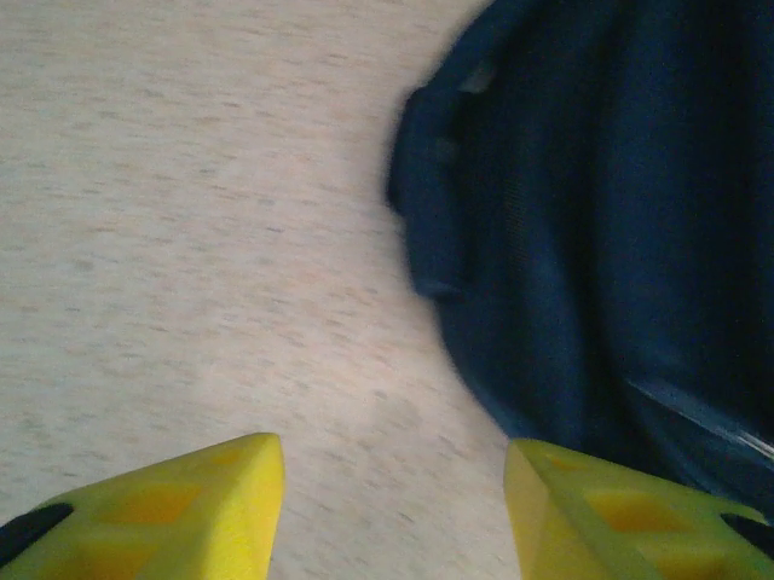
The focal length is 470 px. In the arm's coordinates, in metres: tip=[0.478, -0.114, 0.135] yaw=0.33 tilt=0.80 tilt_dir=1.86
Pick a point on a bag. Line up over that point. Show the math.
Bag: pixel (582, 184)
Going straight down, the gripper lands at: (385, 455)
Gap right in the image ~ 0.070 m
Gap up in the image ~ 0.092 m
Image right, in the arm's axes = (cos(yaw), sin(yaw)) = (cos(0.33), sin(0.33)) = (0.946, 0.324)
Image up, in the arm's axes = (-sin(yaw), cos(yaw)) = (-0.324, 0.946)
Move = gap right * image right + gap up * image up = 0.070 * (0.946, 0.324) + 0.092 * (-0.324, 0.946) = (0.036, 0.110) m
Target = tip + move = (0.478, -0.114) + (0.036, 0.110) = (0.514, -0.004) m
Distance to move = sqrt(0.036**2 + 0.110**2) = 0.116 m
Lined up to begin with (within 0.02 m)? 0.116 >= 0.02, so no
